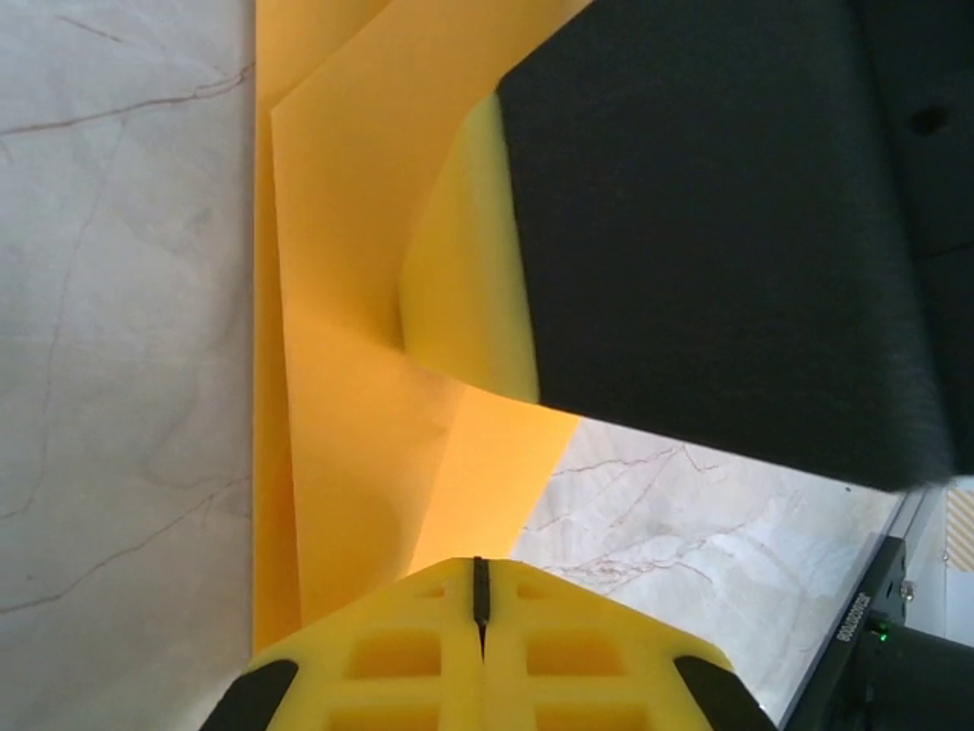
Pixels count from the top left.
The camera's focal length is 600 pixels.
Find how much the orange-yellow paper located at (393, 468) is above or below the end effector axis, per the wrist camera. Use centimeters. Answer in JSON. Use signs: + is up.
Answer:
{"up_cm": 0.9}
Lateral offset, tool tip to the orange-yellow paper? Use centimeters. Answer in JSON. Count right as positive.
Answer:
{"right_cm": -1.6}
Say the depth of the orange-yellow paper. Use centimeters. Answer in JSON.
Answer:
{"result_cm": 10.7}
